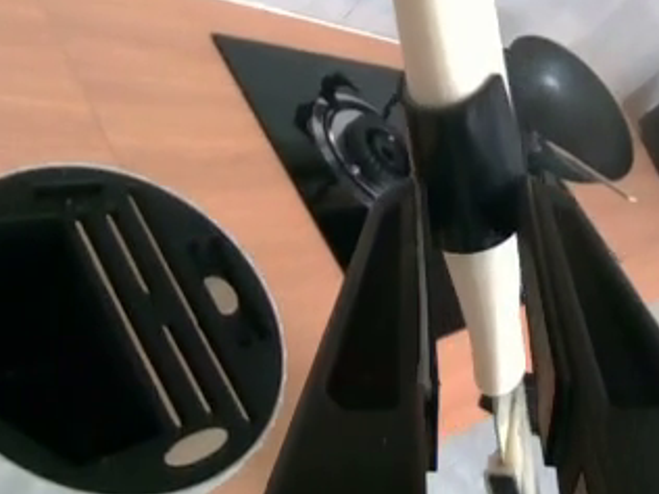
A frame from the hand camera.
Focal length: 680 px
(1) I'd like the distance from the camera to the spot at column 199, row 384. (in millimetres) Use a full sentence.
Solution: The spot at column 199, row 384 has a depth from the camera of 272 mm.
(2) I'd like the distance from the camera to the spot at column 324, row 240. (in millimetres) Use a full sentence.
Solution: The spot at column 324, row 240 has a depth from the camera of 687 mm.
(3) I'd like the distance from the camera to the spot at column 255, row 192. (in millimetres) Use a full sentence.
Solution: The spot at column 255, row 192 has a depth from the camera of 670 mm.
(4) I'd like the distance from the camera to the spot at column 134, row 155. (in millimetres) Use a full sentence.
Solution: The spot at column 134, row 155 has a depth from the camera of 614 mm.
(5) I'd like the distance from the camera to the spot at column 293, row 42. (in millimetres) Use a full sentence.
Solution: The spot at column 293, row 42 has a depth from the camera of 855 mm.
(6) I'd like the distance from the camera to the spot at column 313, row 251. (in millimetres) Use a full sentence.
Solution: The spot at column 313, row 251 has a depth from the camera of 668 mm.
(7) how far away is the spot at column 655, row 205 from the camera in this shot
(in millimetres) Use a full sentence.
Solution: The picture puts the spot at column 655, row 205 at a depth of 1370 mm.
